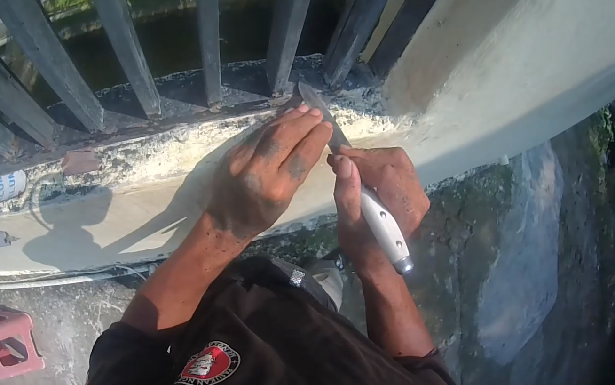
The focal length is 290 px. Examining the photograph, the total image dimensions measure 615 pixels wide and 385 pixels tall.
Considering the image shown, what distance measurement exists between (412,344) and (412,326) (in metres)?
0.029

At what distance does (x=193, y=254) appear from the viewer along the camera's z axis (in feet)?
0.913

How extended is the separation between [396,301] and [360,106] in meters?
0.228

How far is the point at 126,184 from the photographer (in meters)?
0.258

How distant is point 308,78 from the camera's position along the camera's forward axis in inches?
11.90

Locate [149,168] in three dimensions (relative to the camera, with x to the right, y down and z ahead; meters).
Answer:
(-0.163, -0.022, 0.268)

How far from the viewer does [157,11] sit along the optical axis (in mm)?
1079

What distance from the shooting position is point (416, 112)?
0.301m

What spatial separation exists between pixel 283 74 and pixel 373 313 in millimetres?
296

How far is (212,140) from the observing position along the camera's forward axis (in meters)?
0.286

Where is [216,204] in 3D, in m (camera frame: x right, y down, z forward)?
(-0.083, 0.012, 0.258)

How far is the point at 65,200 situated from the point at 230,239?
0.193 metres

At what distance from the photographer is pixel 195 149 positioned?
0.921 feet

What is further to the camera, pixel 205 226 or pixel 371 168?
pixel 205 226

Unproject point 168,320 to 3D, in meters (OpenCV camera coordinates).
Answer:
(-0.163, 0.160, 0.297)

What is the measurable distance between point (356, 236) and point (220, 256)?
13.5cm

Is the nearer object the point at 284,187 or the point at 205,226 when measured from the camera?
the point at 284,187

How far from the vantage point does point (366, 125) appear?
1.049 feet

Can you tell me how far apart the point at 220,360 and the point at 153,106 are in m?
0.252

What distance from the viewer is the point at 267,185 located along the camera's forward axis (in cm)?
21.8
